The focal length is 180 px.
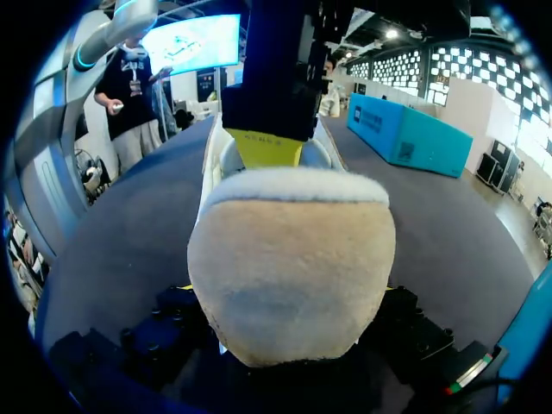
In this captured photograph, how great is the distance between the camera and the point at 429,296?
4.84 inches

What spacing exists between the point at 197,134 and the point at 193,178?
1.070ft

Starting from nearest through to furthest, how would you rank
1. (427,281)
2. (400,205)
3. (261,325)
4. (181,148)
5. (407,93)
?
(261,325) < (427,281) < (400,205) < (181,148) < (407,93)

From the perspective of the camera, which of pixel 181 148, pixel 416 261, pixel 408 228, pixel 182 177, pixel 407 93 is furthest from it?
pixel 407 93

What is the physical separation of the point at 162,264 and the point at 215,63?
1931mm

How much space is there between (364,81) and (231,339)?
685.2 cm

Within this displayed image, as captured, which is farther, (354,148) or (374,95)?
(374,95)

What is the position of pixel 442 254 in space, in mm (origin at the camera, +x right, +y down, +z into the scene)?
(192, 52, 161)

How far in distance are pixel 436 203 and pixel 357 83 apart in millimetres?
6565

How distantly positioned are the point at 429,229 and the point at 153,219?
37.5 cm

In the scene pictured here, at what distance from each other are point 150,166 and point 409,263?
0.511m

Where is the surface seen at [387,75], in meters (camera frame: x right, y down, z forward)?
(3.514, -4.826, 4.319)

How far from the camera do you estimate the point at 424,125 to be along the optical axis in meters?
0.285

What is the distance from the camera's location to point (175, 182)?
266mm

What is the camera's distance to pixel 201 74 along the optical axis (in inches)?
134.44

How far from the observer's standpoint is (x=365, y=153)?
39.4 cm

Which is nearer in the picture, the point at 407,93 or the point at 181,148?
the point at 181,148

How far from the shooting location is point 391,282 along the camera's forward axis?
0.463ft

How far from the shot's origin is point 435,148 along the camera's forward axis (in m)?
0.317

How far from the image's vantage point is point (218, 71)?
2.652m

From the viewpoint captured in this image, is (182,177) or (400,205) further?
(182,177)

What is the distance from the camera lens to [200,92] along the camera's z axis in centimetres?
376.2

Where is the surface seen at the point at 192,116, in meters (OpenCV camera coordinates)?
(-2.089, -2.106, 3.179)
